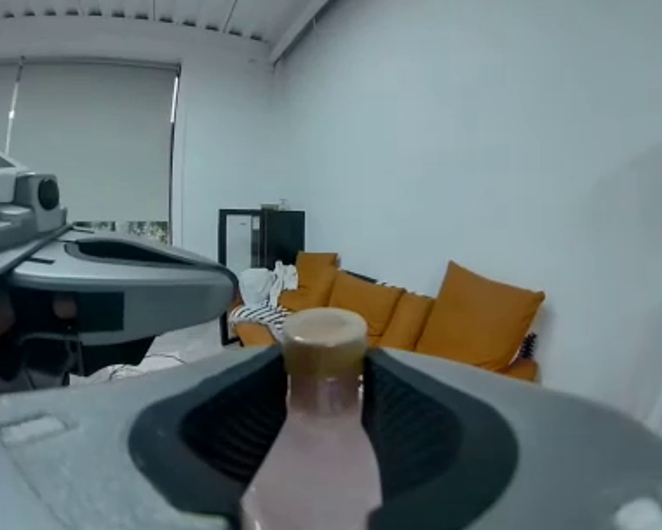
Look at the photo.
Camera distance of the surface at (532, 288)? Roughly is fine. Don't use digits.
three feet
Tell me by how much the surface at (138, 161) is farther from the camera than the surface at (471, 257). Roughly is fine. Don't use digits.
four feet
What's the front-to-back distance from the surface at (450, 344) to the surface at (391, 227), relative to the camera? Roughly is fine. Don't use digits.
two feet
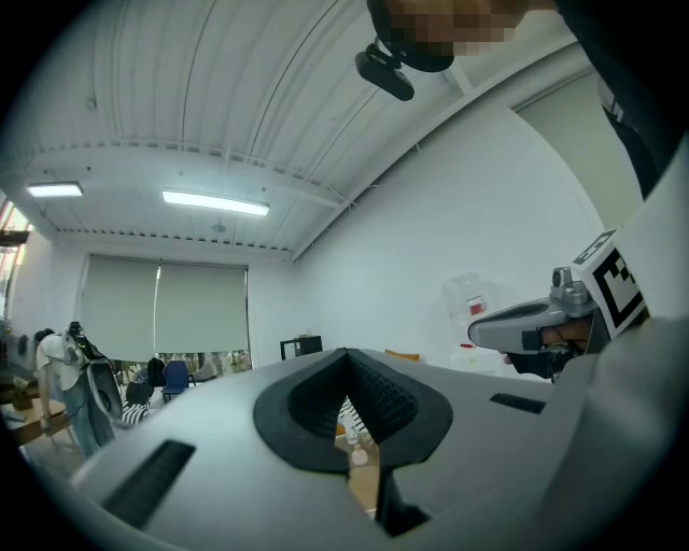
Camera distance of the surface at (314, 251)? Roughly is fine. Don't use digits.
eleven feet
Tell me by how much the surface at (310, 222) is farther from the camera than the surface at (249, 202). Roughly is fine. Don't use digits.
four feet
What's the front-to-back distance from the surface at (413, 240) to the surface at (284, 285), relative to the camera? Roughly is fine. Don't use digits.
seven feet
